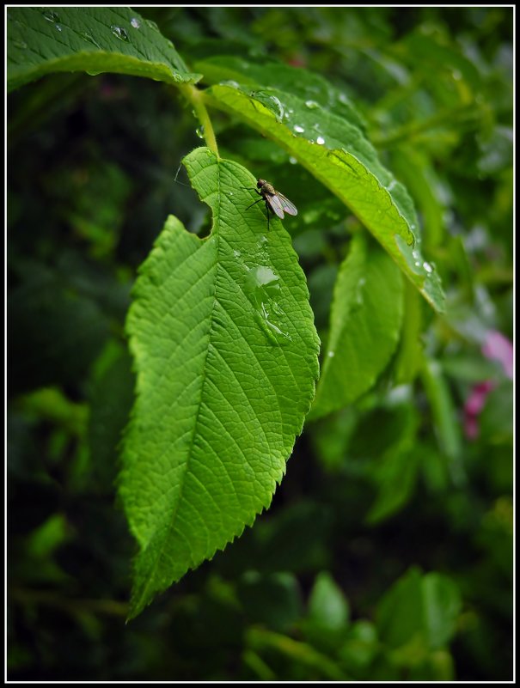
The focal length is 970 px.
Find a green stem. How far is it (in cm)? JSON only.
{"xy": [201, 115], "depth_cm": 12.6}
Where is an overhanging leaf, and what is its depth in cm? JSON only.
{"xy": [213, 378], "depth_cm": 11.4}
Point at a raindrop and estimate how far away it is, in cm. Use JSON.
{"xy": [266, 301], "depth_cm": 11.7}
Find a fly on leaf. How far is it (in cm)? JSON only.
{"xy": [272, 200], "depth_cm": 12.4}
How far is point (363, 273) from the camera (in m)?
0.15
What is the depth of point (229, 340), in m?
0.12
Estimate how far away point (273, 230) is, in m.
0.12
